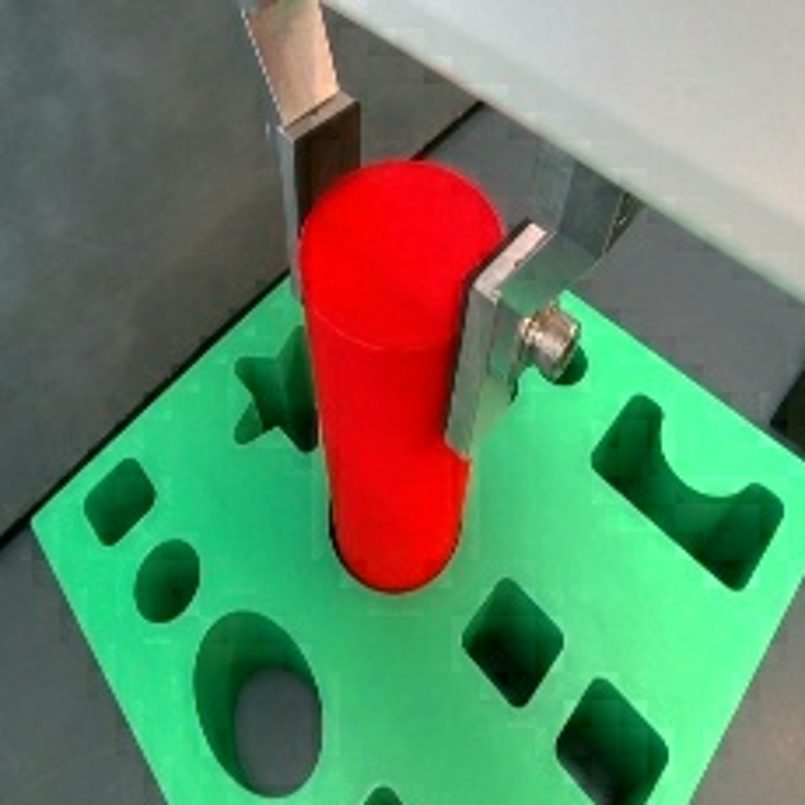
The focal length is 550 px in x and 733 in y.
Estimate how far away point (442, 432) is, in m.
0.14
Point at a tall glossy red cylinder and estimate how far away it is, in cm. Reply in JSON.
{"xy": [386, 257], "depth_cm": 13.1}
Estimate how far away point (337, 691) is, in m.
0.19
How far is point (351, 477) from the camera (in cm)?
16.0
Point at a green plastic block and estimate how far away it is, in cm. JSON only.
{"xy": [547, 715], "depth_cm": 17.9}
